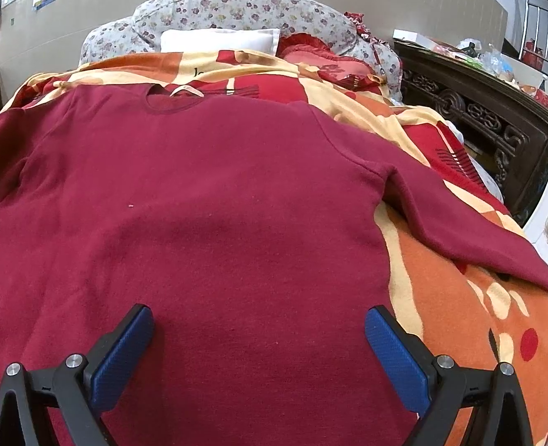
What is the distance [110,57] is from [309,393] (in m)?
1.083

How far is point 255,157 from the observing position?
7.58 inches

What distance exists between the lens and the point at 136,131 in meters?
0.213

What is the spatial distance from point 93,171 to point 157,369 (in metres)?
0.179

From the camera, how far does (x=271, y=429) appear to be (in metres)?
0.079

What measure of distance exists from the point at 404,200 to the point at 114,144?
0.262m

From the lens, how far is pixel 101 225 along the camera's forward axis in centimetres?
14.2

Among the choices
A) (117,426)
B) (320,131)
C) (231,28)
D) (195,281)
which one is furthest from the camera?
(231,28)

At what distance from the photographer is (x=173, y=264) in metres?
0.130

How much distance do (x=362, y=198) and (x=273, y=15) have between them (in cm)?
91.3

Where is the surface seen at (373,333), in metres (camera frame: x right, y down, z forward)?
(0.046, 0.050, 0.102)

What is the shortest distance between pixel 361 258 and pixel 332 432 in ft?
0.329

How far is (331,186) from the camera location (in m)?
0.177

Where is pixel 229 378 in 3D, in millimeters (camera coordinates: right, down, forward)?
(-18, 67, 94)

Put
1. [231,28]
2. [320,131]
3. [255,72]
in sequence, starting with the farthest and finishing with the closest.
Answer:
[231,28], [255,72], [320,131]

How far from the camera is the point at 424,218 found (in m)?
0.201

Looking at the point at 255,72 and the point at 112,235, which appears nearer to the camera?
the point at 112,235

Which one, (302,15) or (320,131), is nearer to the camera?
(320,131)

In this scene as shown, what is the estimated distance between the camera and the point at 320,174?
18.3cm

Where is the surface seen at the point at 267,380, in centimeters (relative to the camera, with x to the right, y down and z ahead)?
(-0.2, 6.8, 9.6)

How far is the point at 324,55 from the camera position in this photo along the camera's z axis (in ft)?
2.504

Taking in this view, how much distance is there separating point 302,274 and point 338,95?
40.6 cm

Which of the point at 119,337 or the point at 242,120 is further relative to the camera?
the point at 242,120
